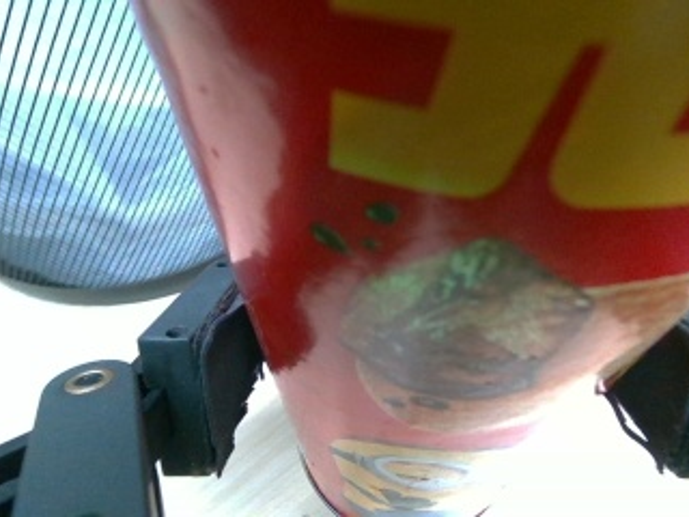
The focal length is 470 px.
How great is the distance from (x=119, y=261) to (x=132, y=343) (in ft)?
0.125

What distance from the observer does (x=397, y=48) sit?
0.099 feet

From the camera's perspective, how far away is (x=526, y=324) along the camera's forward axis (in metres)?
0.047

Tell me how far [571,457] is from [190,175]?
0.635 feet

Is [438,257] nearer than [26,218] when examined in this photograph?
Yes

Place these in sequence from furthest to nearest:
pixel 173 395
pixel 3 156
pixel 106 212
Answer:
pixel 106 212, pixel 3 156, pixel 173 395

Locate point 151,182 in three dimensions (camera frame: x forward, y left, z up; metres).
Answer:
(0.192, 0.076, 0.030)

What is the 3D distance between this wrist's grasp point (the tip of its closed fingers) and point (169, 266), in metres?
0.152

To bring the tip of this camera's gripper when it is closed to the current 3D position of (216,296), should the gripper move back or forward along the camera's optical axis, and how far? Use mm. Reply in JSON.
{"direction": "back", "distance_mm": 26}

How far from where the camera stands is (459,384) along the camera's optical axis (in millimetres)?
55

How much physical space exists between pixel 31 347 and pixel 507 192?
0.246 metres

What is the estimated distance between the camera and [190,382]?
0.074 meters

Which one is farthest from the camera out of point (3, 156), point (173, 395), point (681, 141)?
point (3, 156)

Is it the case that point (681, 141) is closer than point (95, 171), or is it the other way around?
point (681, 141)

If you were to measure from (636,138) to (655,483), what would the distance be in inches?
7.90

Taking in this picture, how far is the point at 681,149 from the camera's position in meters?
0.032

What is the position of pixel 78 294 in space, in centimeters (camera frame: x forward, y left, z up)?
(23.3, 12.6, -1.7)

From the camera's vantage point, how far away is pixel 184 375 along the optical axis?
2.89 inches

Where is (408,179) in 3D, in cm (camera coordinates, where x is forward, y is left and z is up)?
(3.7, -0.5, 0.6)

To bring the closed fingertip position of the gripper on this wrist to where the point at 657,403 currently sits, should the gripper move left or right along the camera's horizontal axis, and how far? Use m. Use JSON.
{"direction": "right", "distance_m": 0.035}

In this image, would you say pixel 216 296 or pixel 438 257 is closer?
pixel 438 257

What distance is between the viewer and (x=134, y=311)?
232mm

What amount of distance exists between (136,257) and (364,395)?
183 millimetres

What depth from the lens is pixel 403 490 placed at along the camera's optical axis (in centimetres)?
8.3

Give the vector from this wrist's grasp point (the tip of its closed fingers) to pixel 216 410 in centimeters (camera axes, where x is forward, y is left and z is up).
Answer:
(-3.4, 4.0, -1.7)

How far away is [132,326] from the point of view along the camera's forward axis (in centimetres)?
22.8

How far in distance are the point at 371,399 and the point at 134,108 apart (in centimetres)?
14.8
